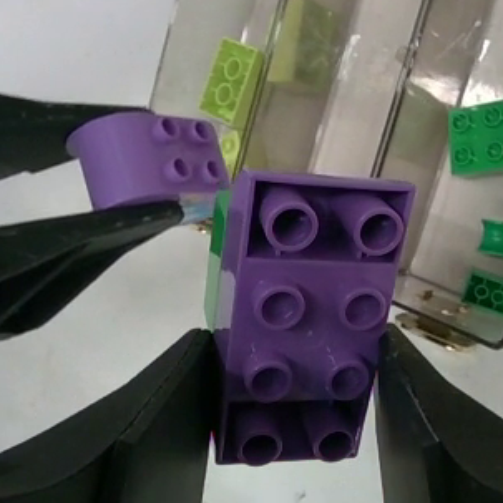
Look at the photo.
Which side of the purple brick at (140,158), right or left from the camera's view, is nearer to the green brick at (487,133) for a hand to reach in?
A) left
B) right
B

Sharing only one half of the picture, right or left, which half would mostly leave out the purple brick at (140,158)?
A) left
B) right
B

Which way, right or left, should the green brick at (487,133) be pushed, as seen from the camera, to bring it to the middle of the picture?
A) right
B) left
B

